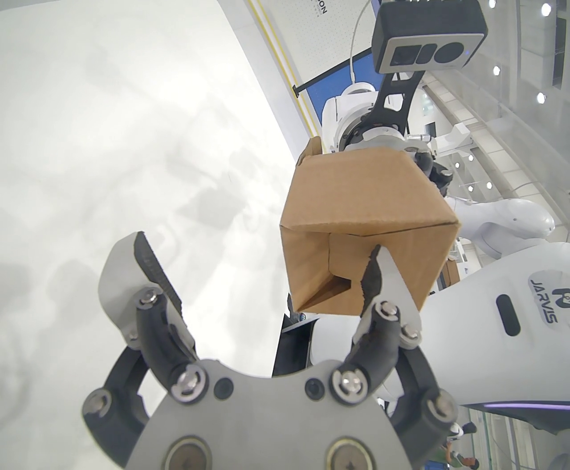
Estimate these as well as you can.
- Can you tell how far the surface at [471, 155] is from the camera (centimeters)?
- I'd say 464.8 cm.
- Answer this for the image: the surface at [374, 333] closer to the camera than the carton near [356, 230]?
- Yes
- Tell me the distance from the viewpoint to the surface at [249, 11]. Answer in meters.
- That's 2.077 m.
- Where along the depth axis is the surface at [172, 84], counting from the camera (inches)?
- Depth: 12.5 in.
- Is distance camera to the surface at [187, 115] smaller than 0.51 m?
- Yes
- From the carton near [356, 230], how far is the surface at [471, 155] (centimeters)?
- Somewhere around 672.8 cm.
